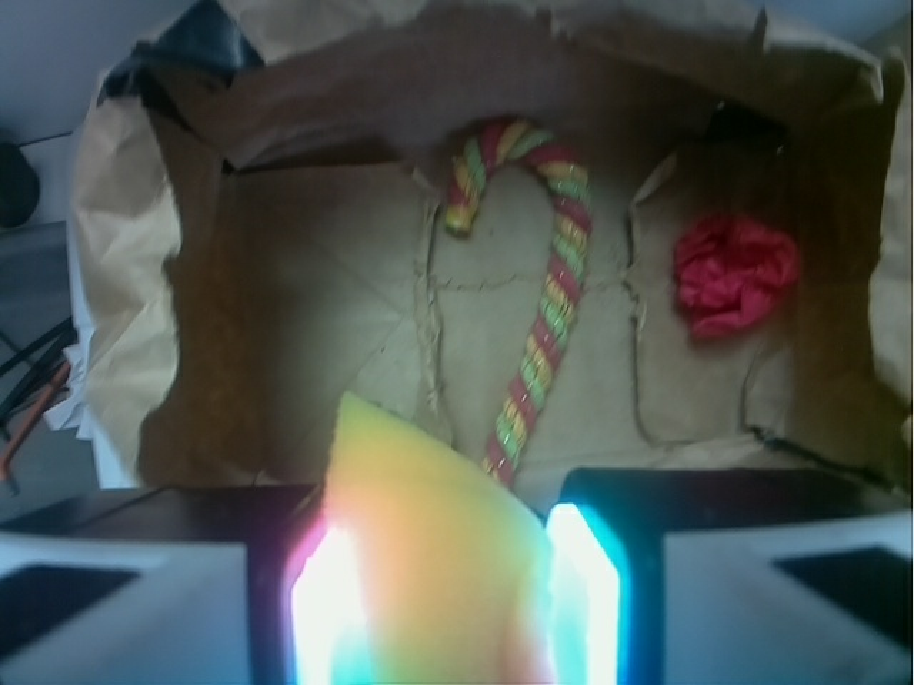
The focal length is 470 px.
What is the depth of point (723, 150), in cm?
23.7
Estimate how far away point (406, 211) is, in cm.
24.2
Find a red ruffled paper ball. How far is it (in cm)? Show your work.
Location: (736, 274)
Opposite edges: (733, 216), (741, 333)
Size in the image = sqrt((741 - 733)^2 + (333 - 216)^2) = 117 px
True size ≈ 5.3 cm
Distance from the camera = focal length * true size / size in the image = 470 * 5.3 / 117 = 21.3 cm
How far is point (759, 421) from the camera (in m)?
0.23
